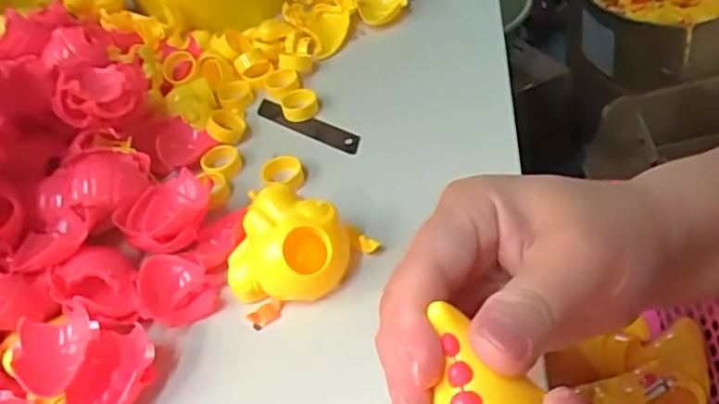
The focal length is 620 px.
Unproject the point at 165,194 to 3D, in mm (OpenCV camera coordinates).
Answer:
(-115, -5, 366)

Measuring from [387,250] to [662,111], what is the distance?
2.746 ft

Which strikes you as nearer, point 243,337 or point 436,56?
point 243,337

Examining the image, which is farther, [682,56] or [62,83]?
[682,56]

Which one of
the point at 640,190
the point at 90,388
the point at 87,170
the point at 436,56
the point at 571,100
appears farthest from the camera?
the point at 571,100

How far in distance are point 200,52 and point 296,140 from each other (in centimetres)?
12.7

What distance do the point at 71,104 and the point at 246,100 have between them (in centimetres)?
12.4

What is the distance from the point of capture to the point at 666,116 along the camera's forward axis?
1017mm

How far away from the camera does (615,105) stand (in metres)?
0.955

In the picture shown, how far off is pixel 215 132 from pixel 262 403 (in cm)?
20.0

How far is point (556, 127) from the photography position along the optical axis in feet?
4.007

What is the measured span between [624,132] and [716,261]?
812mm

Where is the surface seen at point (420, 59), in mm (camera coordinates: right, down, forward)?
(55, -128, 559)

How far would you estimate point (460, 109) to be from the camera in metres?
0.635

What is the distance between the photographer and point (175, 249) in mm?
355

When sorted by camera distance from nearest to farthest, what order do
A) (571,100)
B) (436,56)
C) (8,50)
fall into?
(8,50), (436,56), (571,100)

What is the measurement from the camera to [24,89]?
1.309 ft

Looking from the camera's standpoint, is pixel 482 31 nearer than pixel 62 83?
No

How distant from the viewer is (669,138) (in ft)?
3.461

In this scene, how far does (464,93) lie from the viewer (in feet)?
2.048

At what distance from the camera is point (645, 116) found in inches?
39.62

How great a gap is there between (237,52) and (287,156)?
13.2 cm

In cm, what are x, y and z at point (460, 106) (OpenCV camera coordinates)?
(10.4, -9.8, 63.3)
